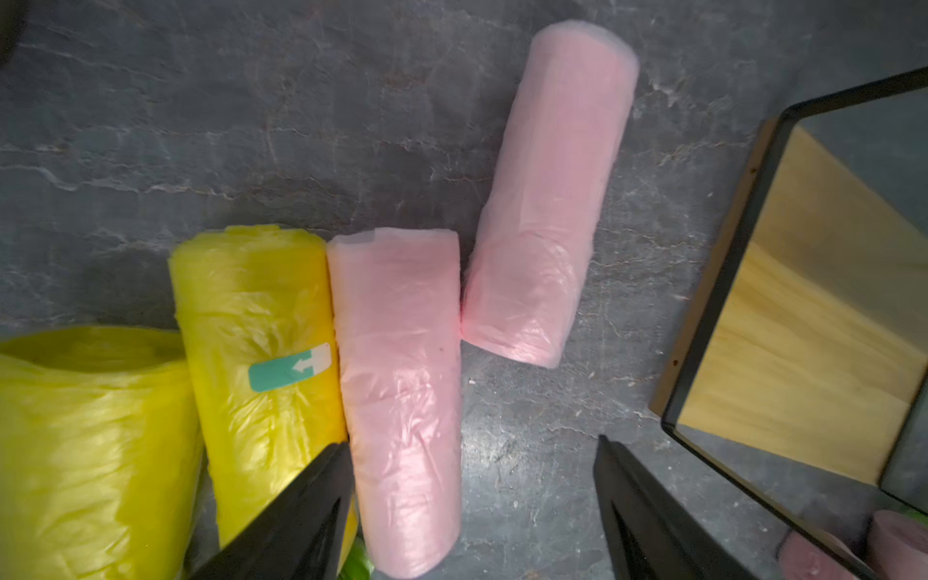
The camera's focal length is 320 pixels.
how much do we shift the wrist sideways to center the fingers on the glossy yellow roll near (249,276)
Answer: left 0.076 m
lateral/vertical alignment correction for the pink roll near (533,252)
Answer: right 0.027 m, up 0.036 m
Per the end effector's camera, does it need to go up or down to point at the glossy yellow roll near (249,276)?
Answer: up
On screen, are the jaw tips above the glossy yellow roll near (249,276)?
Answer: no
